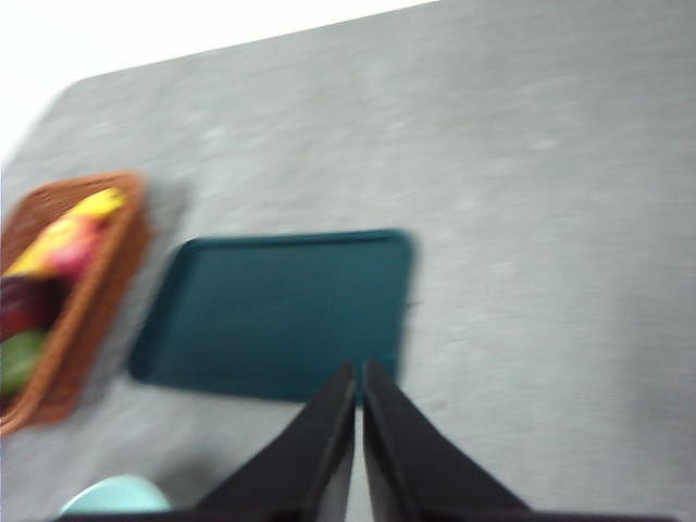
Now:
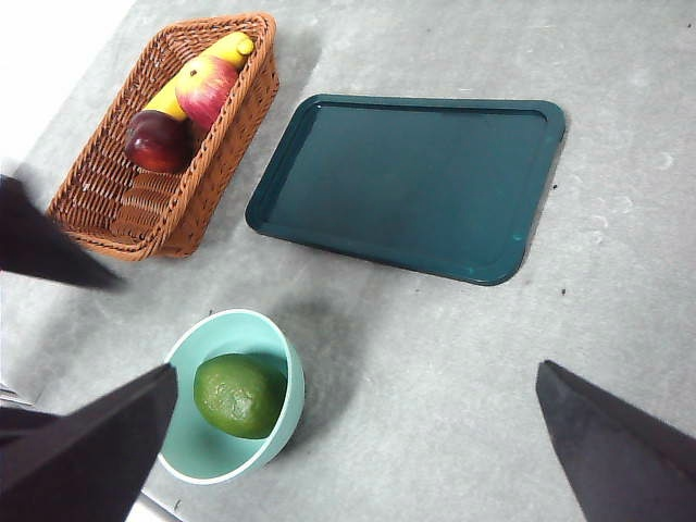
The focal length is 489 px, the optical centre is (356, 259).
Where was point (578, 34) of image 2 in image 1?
[414, 170]
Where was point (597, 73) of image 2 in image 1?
[434, 201]
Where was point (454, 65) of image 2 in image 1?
[316, 203]
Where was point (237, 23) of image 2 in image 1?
[105, 181]
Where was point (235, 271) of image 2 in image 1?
[116, 433]
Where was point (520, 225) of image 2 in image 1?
[391, 345]
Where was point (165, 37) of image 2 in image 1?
[29, 201]
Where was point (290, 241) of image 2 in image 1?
[175, 391]
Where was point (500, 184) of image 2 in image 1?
[369, 307]
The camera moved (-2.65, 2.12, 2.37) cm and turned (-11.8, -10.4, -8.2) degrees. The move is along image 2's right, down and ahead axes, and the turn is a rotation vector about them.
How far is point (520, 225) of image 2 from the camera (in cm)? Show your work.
Match in image 1: (391, 345)
Lens distortion: small
Without the rotation = (391, 345) rotated by (11.8, 10.4, 8.2) degrees = (475, 255)
Parallax in x = 475 − 520 = -45 px
Pixels from centre = 475 − 356 = 119 px
Depth = (focal length × move right − pixels from centre × move ahead) / parallax = (489 × (-2.65) − 119 × 2.37) / (-45) = (-1295.85 − 282.03) / (-45) = -1577.88 / (-45) = 35.1 cm
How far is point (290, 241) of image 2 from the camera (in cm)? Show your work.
Match in image 1: (175, 391)
Lens distortion: small
Without the rotation = (175, 391) rotated by (11.8, 10.4, 8.2) degrees = (266, 265)
Parallax in x = 266 − 290 = -24 px
Pixels from centre = 266 − 356 = -90 px
Depth = (focal length × move right − pixels from centre × move ahead) / parallax = (489 × (-2.65) − (-90) × 2.37) / (-24) = (-1295.85 − (-213.3)) / (-24) = -1082.55 / (-24) = 45.1 cm
